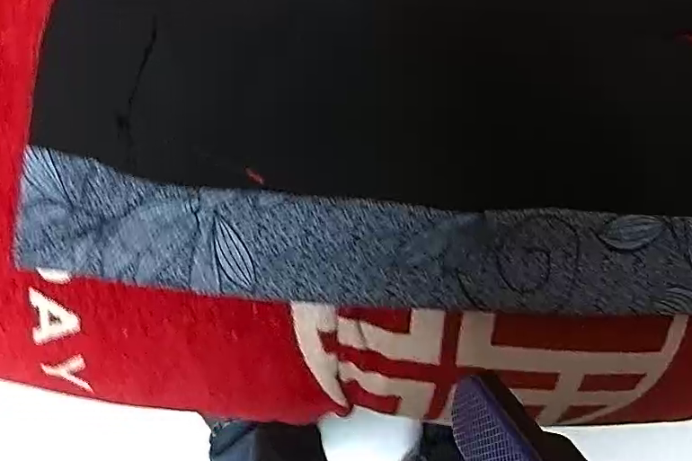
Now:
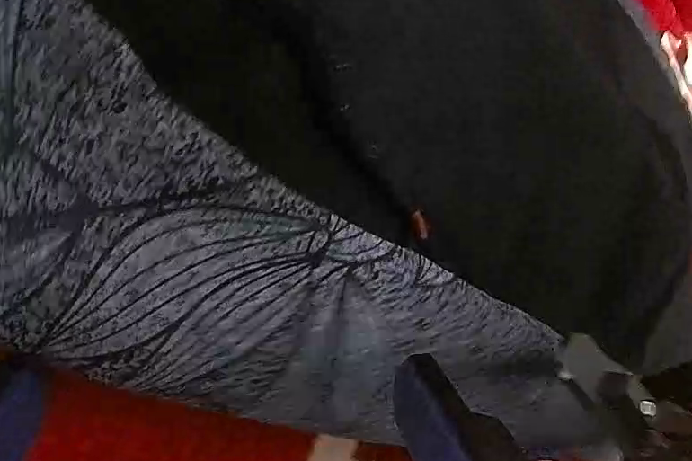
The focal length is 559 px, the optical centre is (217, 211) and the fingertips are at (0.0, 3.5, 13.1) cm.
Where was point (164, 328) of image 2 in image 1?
[139, 256]
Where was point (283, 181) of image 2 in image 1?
[171, 183]
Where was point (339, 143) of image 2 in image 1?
[193, 155]
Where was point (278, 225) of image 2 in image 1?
[174, 202]
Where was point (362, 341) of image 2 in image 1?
[229, 242]
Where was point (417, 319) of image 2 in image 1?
[259, 225]
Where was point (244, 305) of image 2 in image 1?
[169, 239]
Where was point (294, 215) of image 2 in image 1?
[179, 196]
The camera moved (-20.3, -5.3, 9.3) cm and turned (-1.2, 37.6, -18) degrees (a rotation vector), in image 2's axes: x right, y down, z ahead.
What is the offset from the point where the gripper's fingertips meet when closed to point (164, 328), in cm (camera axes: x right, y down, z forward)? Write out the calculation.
Same point in image 1: (139, 256)
Lens distortion: small
Without the rotation = (139, 256) rotated by (1.2, -37.6, 18) degrees = (-359, 147)
Shift in x = -359 − 164 = -523 px
Pixels from centre = -359 − 217 = -576 px
Depth = (focal length × move right − pixels from centre × move ahead) / shift = (559 × (-20.3) − (-576) × 9.3) / (-523) = (-11347.7 − (-5356.8)) / (-523) = -5990.9 / (-523) = 11.5 cm
Right of the camera = (x − centre x) × depth / focal length = (164 − 217) × 11.5 / 559 = -1.1 cm
Down from the camera = (y − centre y) × depth / focal length = (328 − 211) × 11.5 / 559 = 2.4 cm
From the fingertips = (right, down, depth) − fingertips = (-1.1, 2.4, 11.5) − (0.0, 3.5, 13.1) = (-1.1, -1.1, -1.6) cm
If I closed now, would that point be between the fingertips? maybe
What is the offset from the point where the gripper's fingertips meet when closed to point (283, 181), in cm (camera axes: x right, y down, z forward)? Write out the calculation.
Same point in image 1: (171, 183)
Lens distortion: small
Without the rotation = (171, 183) rotated by (1.2, -37.6, 18) degrees = (-264, 70)
Shift in x = -264 − 283 = -547 px
Pixels from centre = -264 − 217 = -481 px
Depth = (focal length × move right − pixels from centre × move ahead) / shift = (559 × (-20.3) − (-481) × 9.3) / (-547) = (-11347.7 − (-4473.3)) / (-547) = -6874.4 / (-547) = 12.6 cm
Right of the camera = (x − centre x) × depth / focal length = (283 − 217) × 12.6 / 559 = 1.5 cm
Down from the camera = (y − centre y) × depth / focal length = (181 − 211) × 12.6 / 559 = -0.7 cm
From the fingertips = (right, down, depth) − fingertips = (1.5, -0.7, 12.6) − (0.0, 3.5, 13.1) = (1.5, -4.2, -0.5) cm
If I closed now, would that point be between the fingertips? no
